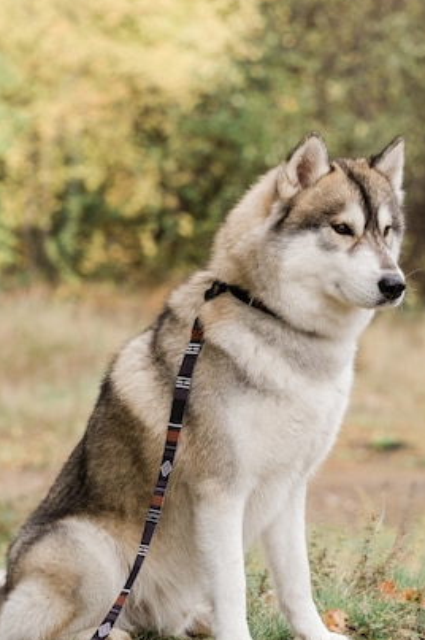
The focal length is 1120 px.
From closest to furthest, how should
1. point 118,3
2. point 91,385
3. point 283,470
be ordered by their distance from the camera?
point 283,470
point 91,385
point 118,3

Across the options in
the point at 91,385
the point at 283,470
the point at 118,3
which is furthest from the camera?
the point at 118,3

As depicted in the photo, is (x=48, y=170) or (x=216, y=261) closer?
(x=216, y=261)

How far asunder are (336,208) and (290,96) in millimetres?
14267

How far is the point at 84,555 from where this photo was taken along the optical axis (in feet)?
12.8

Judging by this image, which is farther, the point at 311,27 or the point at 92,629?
the point at 311,27

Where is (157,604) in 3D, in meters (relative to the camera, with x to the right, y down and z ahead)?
(-0.20, 1.03, 4.07)

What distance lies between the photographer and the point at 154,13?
17.4 metres

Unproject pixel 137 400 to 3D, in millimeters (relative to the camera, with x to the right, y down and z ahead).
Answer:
(-271, 291, 4051)

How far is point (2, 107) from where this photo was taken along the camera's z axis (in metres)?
15.4

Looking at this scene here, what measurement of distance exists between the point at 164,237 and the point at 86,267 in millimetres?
1580

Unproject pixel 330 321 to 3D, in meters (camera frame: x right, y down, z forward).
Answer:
(0.40, 0.01, 3.81)

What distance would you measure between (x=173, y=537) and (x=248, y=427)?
53 cm

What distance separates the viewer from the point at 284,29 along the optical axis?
18.4 metres

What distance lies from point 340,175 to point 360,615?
1796 mm

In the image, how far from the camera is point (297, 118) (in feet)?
57.2

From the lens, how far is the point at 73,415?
1158 centimetres

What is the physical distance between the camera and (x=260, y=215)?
3941 millimetres

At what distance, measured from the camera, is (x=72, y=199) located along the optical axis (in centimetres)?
1979

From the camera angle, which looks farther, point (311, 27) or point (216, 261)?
point (311, 27)

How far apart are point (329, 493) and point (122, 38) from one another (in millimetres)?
10577

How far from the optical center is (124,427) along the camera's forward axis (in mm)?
4071

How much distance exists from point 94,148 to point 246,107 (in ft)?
9.25
